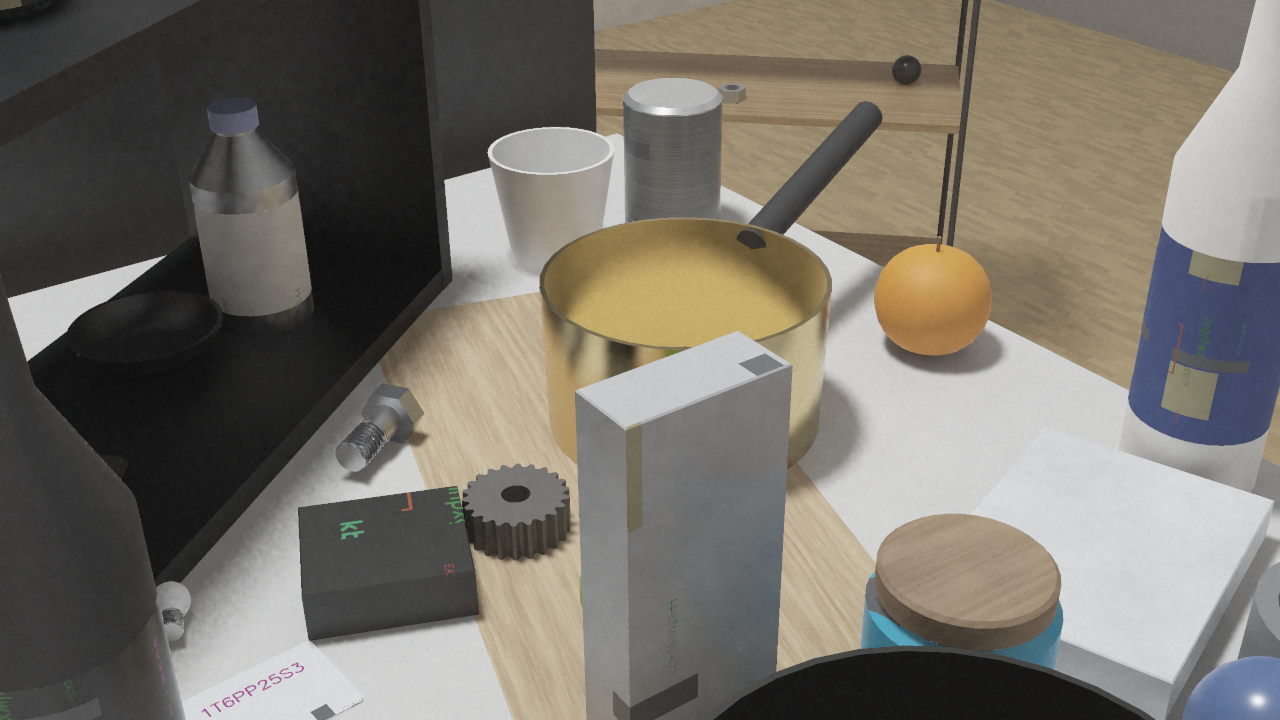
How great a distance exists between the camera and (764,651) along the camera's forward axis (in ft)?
2.133

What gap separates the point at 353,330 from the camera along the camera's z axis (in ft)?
3.093

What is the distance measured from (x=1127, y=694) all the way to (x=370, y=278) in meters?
0.583

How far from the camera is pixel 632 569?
1.881 ft

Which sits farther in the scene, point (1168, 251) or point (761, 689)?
point (1168, 251)

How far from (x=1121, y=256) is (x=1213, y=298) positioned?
2.121 metres

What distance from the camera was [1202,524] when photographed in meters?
0.738

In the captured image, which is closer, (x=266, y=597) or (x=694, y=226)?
(x=266, y=597)

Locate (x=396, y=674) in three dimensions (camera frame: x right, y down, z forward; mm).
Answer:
(-116, 150, 683)

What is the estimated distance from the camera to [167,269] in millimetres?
1023

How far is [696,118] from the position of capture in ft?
3.403

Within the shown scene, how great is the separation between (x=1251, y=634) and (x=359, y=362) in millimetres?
541

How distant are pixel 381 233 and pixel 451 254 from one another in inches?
2.90

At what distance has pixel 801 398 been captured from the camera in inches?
31.93

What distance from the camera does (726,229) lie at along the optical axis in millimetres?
900

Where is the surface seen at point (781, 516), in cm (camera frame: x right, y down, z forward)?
(6.1, 6.7, 61.6)

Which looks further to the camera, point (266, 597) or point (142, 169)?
point (142, 169)
